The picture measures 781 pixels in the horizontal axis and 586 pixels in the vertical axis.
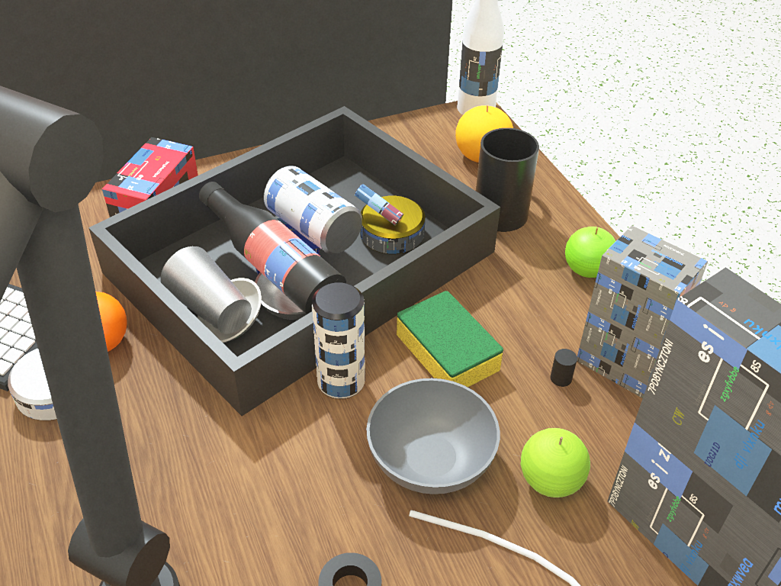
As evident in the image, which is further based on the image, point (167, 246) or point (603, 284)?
point (167, 246)

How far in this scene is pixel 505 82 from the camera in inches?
113.00

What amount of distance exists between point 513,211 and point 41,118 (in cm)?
77.5

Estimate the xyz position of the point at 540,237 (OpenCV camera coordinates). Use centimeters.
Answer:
(19.9, -7.3, 116.5)

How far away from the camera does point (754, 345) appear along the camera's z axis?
2.111 ft

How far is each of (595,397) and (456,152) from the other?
1.559 feet

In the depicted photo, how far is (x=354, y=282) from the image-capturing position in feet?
3.59

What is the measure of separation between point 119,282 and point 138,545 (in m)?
0.45

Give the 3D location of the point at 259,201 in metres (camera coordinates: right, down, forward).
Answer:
(-0.179, -0.126, 1.207)

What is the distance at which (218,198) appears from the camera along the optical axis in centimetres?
107.5

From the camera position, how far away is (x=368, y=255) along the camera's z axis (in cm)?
113.1

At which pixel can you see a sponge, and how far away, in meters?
(449, 340), 0.982 meters

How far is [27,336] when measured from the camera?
3.309 ft

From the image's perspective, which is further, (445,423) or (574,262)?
(574,262)

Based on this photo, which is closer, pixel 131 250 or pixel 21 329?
pixel 21 329

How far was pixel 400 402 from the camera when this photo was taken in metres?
0.93

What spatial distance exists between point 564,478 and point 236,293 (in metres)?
0.41

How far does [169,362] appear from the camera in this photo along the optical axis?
39.48 inches

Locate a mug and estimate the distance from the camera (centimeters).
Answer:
[508, 175], 110.6 centimeters
